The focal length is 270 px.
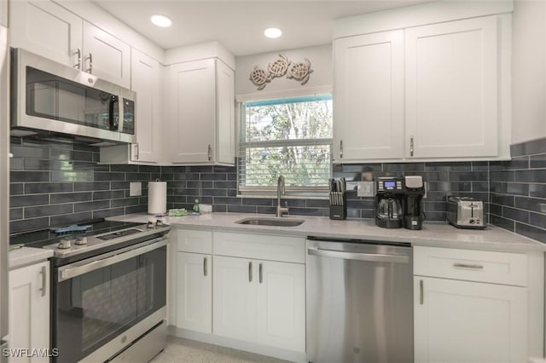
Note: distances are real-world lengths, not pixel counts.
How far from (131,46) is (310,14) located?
4.77ft

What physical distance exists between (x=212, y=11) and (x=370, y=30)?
1.16 m

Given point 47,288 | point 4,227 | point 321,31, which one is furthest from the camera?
point 321,31

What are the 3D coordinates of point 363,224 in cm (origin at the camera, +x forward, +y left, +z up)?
(207, -68, -33)

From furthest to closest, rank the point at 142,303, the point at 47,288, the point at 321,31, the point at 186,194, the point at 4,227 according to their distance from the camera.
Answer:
the point at 186,194 → the point at 321,31 → the point at 142,303 → the point at 47,288 → the point at 4,227

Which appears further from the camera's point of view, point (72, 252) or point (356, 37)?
point (356, 37)

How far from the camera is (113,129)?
1.94m

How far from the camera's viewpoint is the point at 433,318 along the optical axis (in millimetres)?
1586

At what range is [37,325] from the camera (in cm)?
129

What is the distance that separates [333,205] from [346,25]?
1.41 meters

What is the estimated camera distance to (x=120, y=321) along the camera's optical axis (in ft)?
5.61

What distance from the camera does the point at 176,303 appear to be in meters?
2.16

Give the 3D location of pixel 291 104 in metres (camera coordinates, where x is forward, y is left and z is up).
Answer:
(2.63, -0.18, 0.74)

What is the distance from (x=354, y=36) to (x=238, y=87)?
1.21 m

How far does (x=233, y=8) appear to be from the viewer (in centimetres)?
195

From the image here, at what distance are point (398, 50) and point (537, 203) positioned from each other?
1274mm

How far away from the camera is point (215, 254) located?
2.06m

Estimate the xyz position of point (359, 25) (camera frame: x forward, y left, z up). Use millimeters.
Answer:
(2027, -645, 1159)

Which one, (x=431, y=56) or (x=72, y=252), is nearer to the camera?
(x=72, y=252)

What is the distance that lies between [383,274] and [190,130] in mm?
1978

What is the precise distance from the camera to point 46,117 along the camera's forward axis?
150cm

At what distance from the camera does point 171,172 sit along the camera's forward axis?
296 centimetres

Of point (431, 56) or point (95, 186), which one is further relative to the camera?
point (95, 186)
